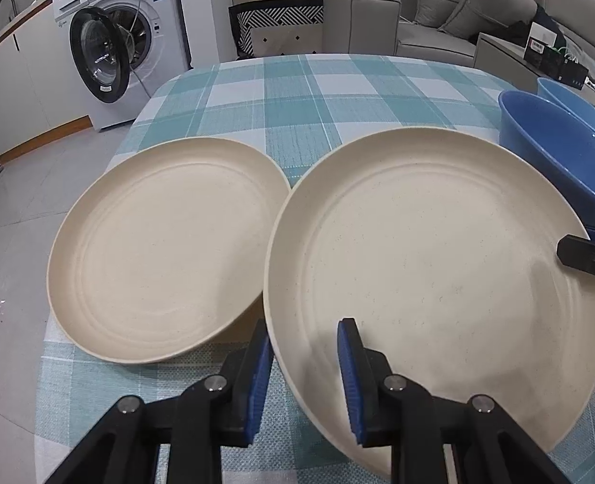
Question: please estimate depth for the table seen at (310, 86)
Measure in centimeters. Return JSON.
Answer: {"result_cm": 36.1}

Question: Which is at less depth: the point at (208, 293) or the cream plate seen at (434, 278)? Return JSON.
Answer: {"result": "cream plate seen at (434, 278)"}

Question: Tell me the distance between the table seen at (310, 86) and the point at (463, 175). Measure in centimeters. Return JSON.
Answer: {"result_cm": 26.9}

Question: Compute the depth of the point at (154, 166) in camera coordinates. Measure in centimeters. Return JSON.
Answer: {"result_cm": 24.2}

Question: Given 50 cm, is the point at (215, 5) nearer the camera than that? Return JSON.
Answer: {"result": false}

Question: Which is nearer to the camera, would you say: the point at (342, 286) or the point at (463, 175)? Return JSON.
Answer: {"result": "point at (342, 286)"}

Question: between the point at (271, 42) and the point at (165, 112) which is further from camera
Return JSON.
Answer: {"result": "point at (271, 42)"}

